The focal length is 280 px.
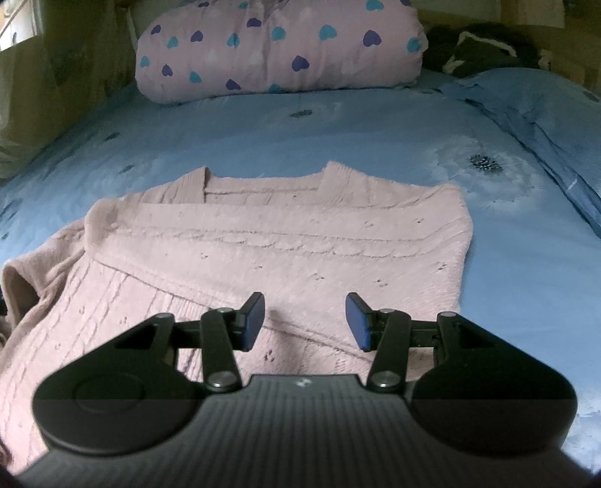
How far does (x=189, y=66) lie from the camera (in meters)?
0.635

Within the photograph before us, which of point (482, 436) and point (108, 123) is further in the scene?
point (108, 123)

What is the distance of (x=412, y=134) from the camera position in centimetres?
40.1

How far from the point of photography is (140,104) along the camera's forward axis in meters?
0.957

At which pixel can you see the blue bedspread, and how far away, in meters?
(338, 127), 0.449 meters

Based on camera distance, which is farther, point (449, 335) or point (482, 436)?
point (449, 335)

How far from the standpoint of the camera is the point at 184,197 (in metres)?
0.324

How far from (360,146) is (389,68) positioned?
35.5cm

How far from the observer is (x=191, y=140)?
1.612 ft

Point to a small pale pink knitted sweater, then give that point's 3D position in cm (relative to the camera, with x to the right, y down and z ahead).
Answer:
(285,240), at (-1.7, 0.6, 24.8)

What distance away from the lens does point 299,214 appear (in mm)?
271

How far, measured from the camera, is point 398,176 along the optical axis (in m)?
0.313

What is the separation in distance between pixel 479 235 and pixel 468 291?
70 mm

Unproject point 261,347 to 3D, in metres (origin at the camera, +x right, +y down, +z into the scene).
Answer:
(-0.029, 0.077, 0.177)

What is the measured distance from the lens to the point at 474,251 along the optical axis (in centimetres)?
21.5

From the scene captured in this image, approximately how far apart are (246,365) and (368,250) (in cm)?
13.1

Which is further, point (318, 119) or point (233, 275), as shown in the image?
point (318, 119)

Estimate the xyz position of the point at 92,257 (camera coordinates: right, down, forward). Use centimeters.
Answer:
(-25.0, 2.8, 26.1)

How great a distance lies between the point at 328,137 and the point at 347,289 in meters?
0.279
